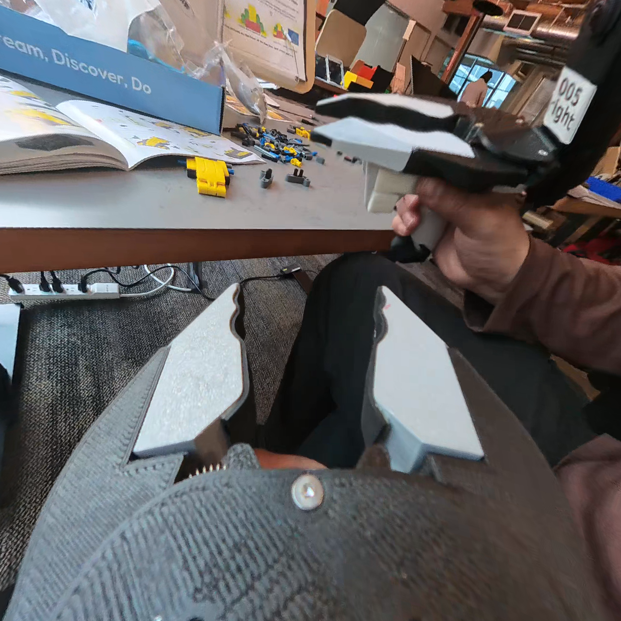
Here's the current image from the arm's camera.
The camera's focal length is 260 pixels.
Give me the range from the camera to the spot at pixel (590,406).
Seen from the camera, the spot at pixel (590,406) lies at a depth of 10.6 in.

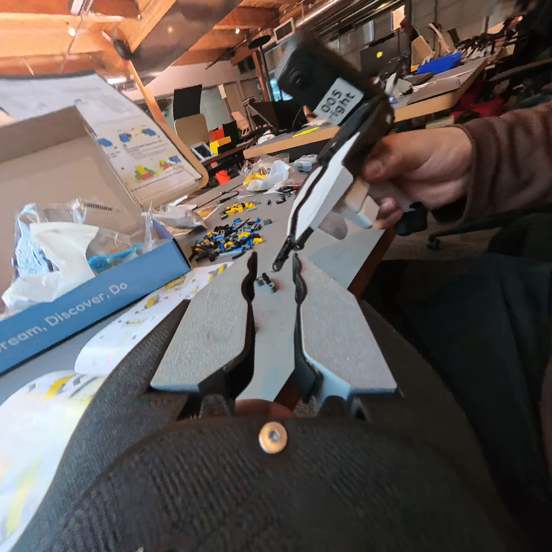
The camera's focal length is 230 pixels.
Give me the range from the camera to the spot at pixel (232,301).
Seen from the camera, the spot at pixel (232,301) lies at a depth of 3.7 in.

